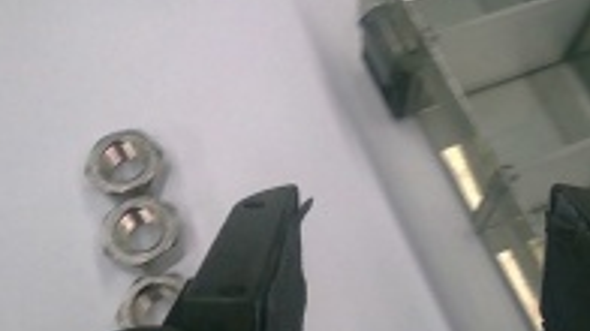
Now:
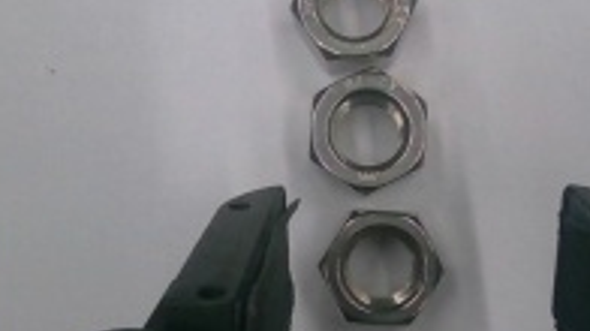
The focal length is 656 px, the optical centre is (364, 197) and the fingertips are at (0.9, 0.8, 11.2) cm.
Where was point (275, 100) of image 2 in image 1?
[83, 231]
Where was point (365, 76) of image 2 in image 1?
[134, 200]
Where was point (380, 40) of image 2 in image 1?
[143, 177]
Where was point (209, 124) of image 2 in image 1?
[39, 253]
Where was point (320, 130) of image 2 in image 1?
[109, 235]
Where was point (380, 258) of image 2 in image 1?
[155, 307]
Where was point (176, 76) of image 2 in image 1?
[15, 229]
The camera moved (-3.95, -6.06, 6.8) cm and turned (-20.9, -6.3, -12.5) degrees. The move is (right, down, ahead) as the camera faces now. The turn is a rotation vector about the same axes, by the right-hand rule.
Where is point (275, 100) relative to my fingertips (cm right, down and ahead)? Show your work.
Match in image 1: (83, 231)
Lens distortion: small
Corrected for the turn = (83, 231) rotated by (20.9, 6.3, 12.5) degrees = (176, -67)
Parallax in y = -67 − 100 = -167 px
Pixels from centre = -67 − 197 = -264 px
Depth = (focal length × move down − pixels from centre × move ahead) ÷ parallax = (656 × (-6.06) − (-264) × 6.8) ÷ (-167) = (-3975.36 − (-1795.2)) ÷ (-167) = -2180.16 ÷ (-167) = 13.1 cm
Right of the camera = (x − centre x) × depth ÷ focal length = (275 − 364) × 13.1 ÷ 656 = -1.8 cm
Down from the camera = (y − centre y) × depth ÷ focal length = (100 − 197) × 13.1 ÷ 656 = -1.9 cm
From the fingertips = (right, down, depth) − fingertips = (-1.8, -1.9, 13.1) − (0.9, 0.8, 11.2) = (-2.7, -2.7, 1.9) cm
Would closing now pinch that exact spot? no
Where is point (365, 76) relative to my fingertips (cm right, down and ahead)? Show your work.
Match in image 1: (134, 200)
Lens distortion: small
Corrected for the turn = (134, 200) rotated by (20.9, 6.3, 12.5) degrees = (229, -91)
Parallax in y = -91 − 76 = -167 px
Pixels from centre = -91 − 197 = -288 px
Depth = (focal length × move down − pixels from centre × move ahead) ÷ parallax = (656 × (-6.06) − (-288) × 6.8) ÷ (-167) = (-3975.36 − (-1958.4)) ÷ (-167) = -2016.96 ÷ (-167) = 12.1 cm
Right of the camera = (x − centre x) × depth ÷ focal length = (365 − 364) × 12.1 ÷ 656 = 0.0 cm
Down from the camera = (y − centre y) × depth ÷ focal length = (76 − 197) × 12.1 ÷ 656 = -2.2 cm
From the fingertips = (right, down, depth) − fingertips = (0.0, -2.2, 12.1) − (0.9, 0.8, 11.2) = (-0.9, -3.0, 0.9) cm
Would closing now pinch that exact spot? no
